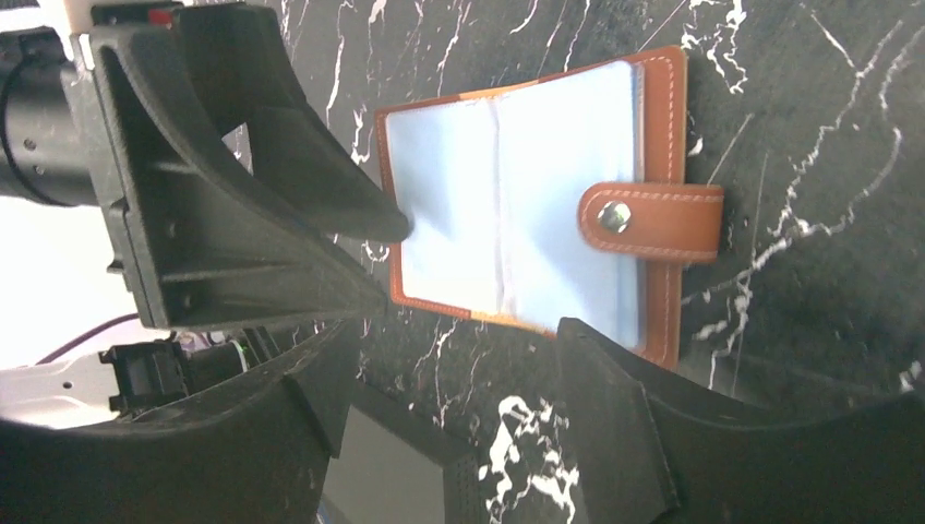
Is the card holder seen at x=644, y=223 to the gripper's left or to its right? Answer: Right.
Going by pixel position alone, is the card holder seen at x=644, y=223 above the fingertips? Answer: Yes.
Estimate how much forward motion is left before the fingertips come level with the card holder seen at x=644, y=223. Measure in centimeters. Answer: 1.7 centimeters more.
